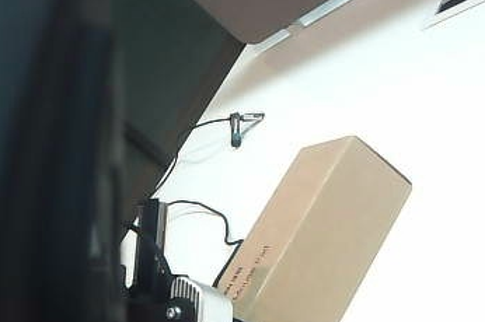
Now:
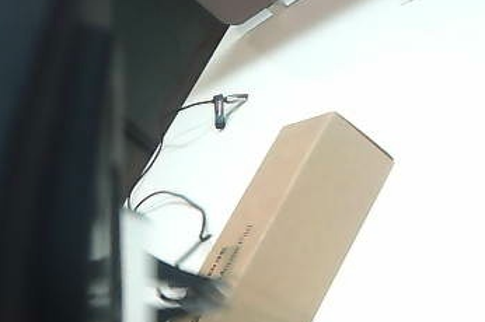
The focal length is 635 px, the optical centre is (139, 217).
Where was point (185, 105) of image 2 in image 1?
[201, 122]
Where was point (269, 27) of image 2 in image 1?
[287, 47]
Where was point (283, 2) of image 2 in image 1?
[301, 22]
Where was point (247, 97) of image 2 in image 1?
[263, 116]
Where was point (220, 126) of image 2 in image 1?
[236, 144]
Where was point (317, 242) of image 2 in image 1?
[334, 266]
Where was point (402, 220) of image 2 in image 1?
[421, 246]
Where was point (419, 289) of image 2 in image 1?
[437, 317]
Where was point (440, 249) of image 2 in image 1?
[459, 278]
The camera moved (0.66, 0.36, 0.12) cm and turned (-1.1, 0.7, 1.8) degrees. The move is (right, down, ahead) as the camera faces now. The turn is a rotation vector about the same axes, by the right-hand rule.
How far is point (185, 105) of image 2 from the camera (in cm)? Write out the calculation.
In image 1: (201, 122)
Lens distortion: small
Corrected for the turn = (201, 122) rotated by (1.1, -0.7, -1.8) degrees = (190, 108)
Parallax in x = 190 - 185 = 5 px, too small to triangulate
Depth by eye ~ 111.0 cm
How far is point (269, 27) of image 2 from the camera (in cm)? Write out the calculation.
In image 1: (287, 47)
Lens distortion: small
Corrected for the turn = (287, 47) rotated by (1.1, -0.7, -1.8) degrees = (274, 30)
Parallax in x = 274 - 269 = 5 px, too small to triangulate
Depth by eye ~ 97.6 cm
